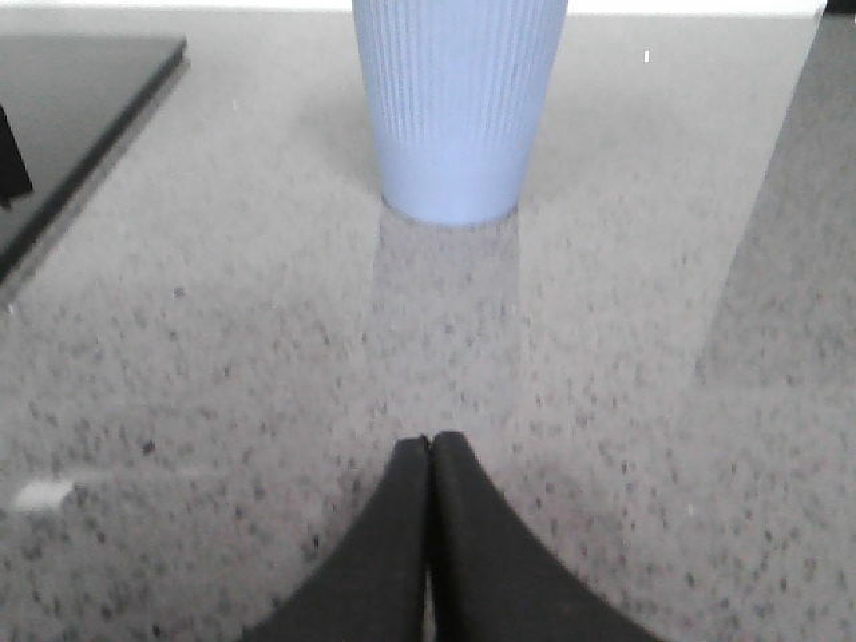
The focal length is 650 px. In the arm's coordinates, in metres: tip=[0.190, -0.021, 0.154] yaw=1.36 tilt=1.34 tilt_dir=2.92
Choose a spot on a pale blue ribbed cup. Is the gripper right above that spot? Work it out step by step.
Pale blue ribbed cup: pixel (458, 109)
Where the gripper would land: (436, 591)
Error right in the image ≈ 0.010 m
Error up in the image ≈ 0.138 m
Image right, in the arm's axes = (cos(yaw), sin(yaw)) = (cos(1.36), sin(1.36)) = (0.209, 0.978)
Image up, in the arm's axes = (-sin(yaw), cos(yaw)) = (-0.978, 0.209)
Move = error right * image right + error up * image up = 0.010 * (0.209, 0.978) + 0.138 * (-0.978, 0.209) = (-0.133, 0.039) m
New position = tip + move = (0.190, -0.021) + (-0.133, 0.039) = (0.057, 0.018) m
Length of the move = sqrt((-0.133)^2 + 0.039^2) = 0.139 m
Lined up (within 0.02 m)? 0.139 >= 0.02, so no
